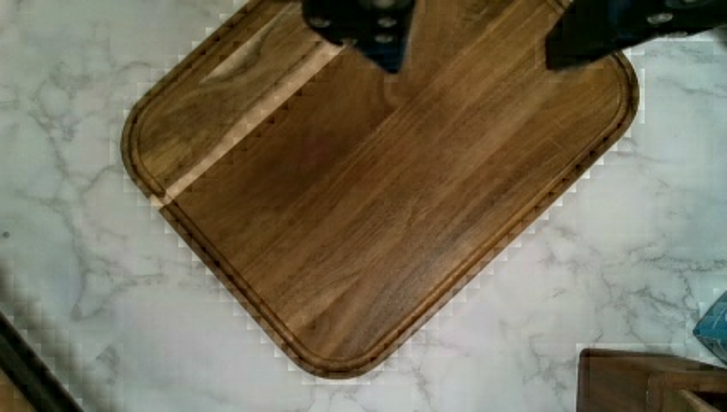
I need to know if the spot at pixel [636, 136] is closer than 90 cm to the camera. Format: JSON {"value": true}
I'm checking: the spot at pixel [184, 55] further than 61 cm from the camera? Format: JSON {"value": false}
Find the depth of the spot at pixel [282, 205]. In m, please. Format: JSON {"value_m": 0.456}
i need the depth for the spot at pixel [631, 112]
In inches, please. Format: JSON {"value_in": 18.3}
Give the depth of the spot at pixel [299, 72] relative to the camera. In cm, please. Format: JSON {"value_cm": 46.9}
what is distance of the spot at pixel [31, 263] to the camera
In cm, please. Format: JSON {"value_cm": 46.8}
